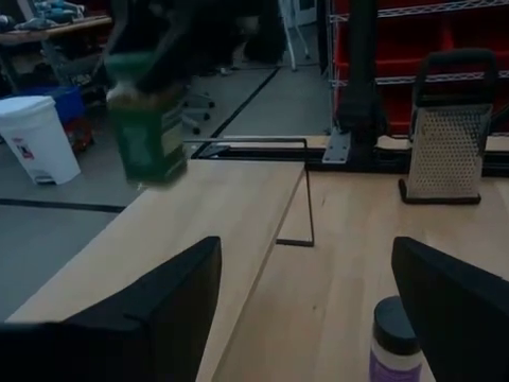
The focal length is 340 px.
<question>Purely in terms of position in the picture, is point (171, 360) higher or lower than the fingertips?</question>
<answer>In the picture, point (171, 360) appears lower than the fingertips.</answer>
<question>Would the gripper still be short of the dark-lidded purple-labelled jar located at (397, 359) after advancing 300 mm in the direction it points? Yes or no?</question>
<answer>No</answer>
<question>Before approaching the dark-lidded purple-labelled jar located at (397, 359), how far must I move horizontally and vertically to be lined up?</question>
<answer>Go 90 mm to the right and 173 mm down.</answer>
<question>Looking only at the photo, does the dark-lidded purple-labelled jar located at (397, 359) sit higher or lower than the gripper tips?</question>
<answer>In the photo, the dark-lidded purple-labelled jar located at (397, 359) appears lower than the gripper tips.</answer>
